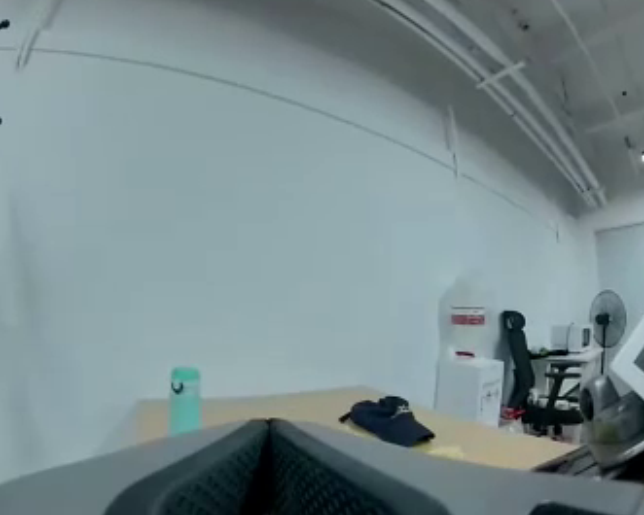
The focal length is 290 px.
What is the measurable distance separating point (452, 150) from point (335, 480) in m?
2.763

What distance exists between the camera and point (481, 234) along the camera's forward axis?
248.8 cm

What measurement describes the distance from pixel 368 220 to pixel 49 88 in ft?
5.598

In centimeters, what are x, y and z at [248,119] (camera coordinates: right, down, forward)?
(-34.4, -68.4, 134.9)

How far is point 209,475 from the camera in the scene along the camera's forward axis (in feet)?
0.223

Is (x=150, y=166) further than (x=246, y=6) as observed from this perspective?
No

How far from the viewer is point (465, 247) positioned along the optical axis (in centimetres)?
229.1

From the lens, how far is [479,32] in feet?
5.848

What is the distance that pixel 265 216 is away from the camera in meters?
1.325

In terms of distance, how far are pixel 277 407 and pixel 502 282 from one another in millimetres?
2480

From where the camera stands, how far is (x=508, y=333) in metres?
2.480

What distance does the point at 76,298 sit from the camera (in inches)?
32.73

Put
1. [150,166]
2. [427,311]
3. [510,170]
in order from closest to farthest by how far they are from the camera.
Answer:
1. [150,166]
2. [427,311]
3. [510,170]

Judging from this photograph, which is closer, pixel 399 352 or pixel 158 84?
pixel 158 84

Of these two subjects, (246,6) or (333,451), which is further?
(246,6)

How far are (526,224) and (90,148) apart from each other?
13.152ft

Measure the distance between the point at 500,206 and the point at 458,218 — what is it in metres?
0.934

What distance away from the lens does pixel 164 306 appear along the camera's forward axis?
101.6 centimetres

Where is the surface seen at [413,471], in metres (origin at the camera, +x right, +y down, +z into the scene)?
(0.028, 0.059, 0.072)

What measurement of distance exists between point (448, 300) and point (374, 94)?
1.494 m

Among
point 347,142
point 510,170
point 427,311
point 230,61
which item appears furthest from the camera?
point 510,170

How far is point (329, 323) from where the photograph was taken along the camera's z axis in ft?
4.739

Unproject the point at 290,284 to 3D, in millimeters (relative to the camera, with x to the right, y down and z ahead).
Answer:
(-142, 125, 1348)
